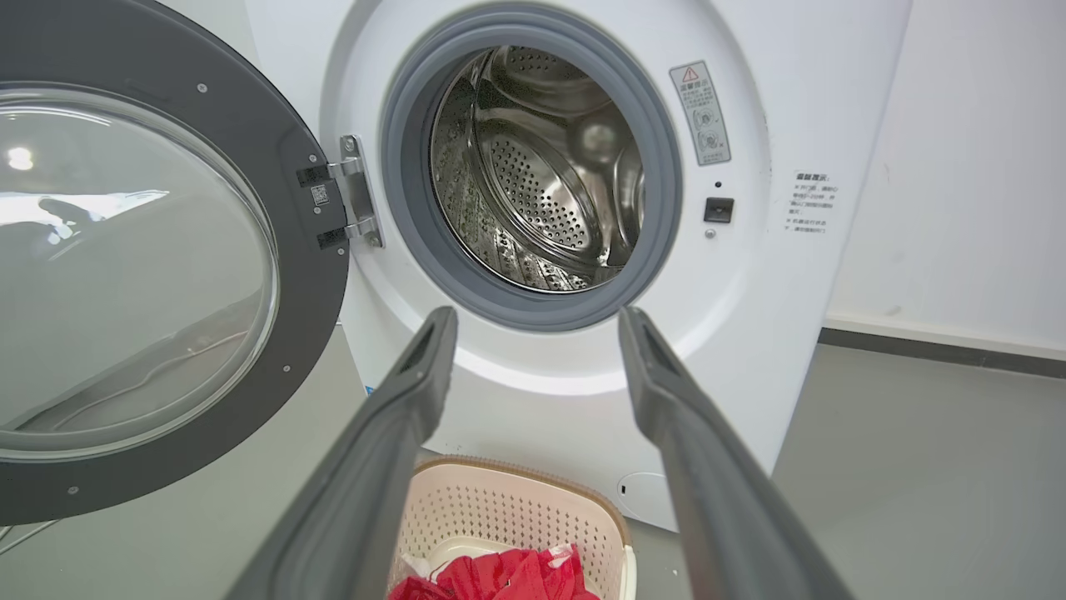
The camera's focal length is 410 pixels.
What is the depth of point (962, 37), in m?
0.635
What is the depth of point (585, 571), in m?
0.526
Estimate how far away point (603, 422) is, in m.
0.526
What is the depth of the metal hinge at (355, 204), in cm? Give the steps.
True size ≈ 12.4 cm
Endpoints: (339, 140), (364, 239)
Size in pixels = √((364 - 339)² + (239 - 140)²) = 102 px
Distance from the camera = focal length · true size / size in pixels = 410 · 12.4 / 102 = 49.8 cm
